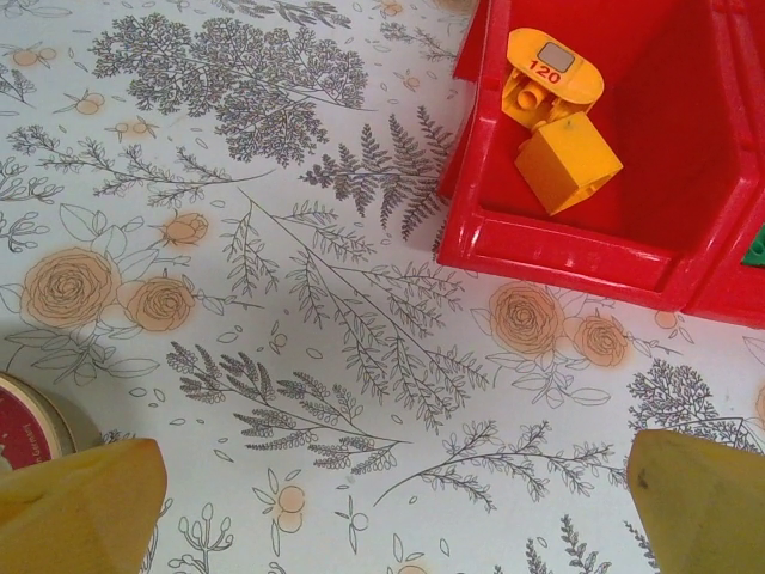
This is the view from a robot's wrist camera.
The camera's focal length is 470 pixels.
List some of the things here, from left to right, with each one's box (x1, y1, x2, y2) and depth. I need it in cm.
round red tin: [0, 373, 75, 474]; 15.1 cm
red plastic bin: [439, 0, 763, 310]; 24.0 cm
yellow toy block: [502, 29, 605, 129]; 25.5 cm
yellow toy block: [515, 112, 623, 215]; 23.5 cm

